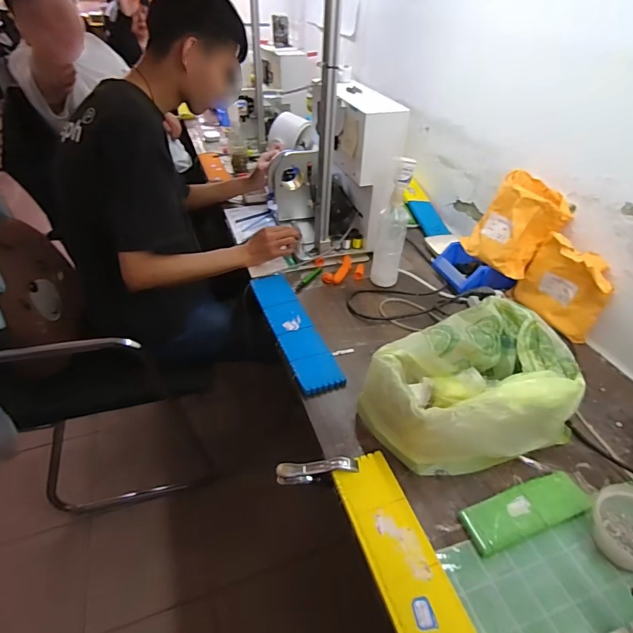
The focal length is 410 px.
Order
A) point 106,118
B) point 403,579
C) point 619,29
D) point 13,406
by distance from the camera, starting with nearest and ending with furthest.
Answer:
point 403,579
point 619,29
point 106,118
point 13,406

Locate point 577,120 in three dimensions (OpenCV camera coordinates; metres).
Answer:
(0.492, -0.371, 0.780)

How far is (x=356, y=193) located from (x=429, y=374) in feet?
1.936

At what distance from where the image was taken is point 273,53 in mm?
1482

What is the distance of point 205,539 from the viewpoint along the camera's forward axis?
1111 millimetres

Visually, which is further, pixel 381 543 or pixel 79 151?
pixel 79 151

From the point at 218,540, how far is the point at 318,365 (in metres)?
0.684

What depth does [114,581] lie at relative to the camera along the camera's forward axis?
3.472ft

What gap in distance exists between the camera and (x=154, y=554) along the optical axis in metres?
1.095

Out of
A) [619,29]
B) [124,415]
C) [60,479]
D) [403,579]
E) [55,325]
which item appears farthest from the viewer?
[124,415]

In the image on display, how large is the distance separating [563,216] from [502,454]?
50.2 cm

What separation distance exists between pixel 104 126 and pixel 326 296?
57.4cm

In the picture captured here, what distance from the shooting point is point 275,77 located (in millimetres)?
1507

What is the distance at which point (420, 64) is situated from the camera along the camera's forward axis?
118.7cm

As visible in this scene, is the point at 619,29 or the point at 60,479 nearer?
the point at 619,29

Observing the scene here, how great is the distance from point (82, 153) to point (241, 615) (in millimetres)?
1098

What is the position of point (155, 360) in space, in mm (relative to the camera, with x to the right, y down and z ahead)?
(-365, 100, 936)

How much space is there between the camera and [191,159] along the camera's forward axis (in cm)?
172.9

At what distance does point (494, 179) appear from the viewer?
0.997 metres

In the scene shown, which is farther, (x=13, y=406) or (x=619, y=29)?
(x=13, y=406)

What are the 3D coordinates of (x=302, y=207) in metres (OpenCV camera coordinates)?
(-0.040, -0.298, 1.130)

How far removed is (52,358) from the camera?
88.6 cm

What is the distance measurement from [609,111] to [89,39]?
5.508 feet
